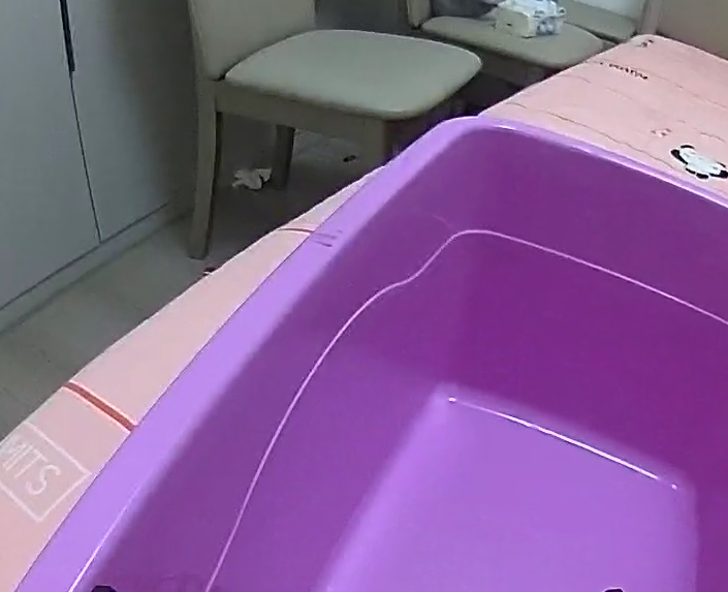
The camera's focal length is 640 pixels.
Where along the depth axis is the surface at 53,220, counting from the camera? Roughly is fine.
Maybe 116 centimeters.

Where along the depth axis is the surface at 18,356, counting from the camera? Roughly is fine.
Maybe 111 centimeters.

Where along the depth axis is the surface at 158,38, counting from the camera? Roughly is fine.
Maybe 118 centimeters.

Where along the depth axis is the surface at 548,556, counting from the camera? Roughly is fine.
Maybe 33 centimeters.

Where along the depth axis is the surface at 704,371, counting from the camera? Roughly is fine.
Maybe 34 centimeters.

